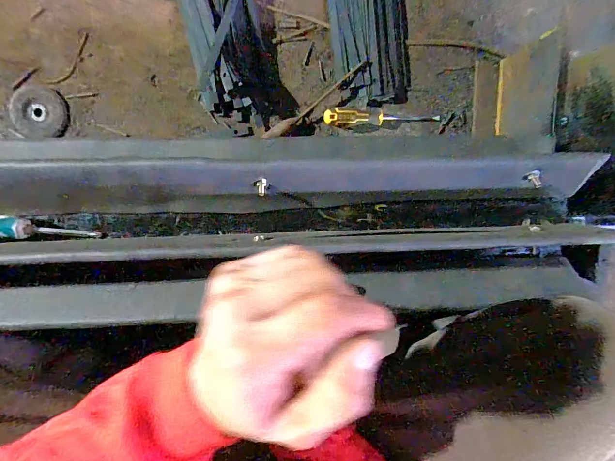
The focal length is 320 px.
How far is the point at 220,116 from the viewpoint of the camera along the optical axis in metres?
0.605

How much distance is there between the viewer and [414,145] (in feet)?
2.091

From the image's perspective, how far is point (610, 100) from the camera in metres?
0.383

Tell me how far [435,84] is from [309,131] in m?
0.257

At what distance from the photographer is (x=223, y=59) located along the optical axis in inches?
20.83

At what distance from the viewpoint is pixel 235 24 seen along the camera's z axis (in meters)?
0.550

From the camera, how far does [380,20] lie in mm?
581

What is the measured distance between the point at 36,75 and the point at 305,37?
484mm

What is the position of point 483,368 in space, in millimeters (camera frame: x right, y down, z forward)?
(173, 135, 319)

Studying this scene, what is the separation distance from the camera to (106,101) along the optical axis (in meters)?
0.585

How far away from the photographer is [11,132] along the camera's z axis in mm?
571

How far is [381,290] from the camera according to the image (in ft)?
1.515

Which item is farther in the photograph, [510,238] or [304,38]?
[304,38]

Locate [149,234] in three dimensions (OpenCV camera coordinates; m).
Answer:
(-0.174, 0.005, 0.357)

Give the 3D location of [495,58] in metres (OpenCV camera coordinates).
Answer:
(0.352, -0.322, 0.610)

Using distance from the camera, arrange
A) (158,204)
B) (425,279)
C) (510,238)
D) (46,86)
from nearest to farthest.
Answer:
(158,204) < (510,238) < (425,279) < (46,86)

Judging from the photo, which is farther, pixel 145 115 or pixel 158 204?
pixel 145 115

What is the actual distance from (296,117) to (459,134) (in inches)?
12.63

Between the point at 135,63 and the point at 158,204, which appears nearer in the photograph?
the point at 158,204

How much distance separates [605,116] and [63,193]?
61.7cm

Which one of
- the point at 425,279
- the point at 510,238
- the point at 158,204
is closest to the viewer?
the point at 158,204

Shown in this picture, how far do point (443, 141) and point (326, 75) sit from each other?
260 millimetres

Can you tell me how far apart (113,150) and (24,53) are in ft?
1.285
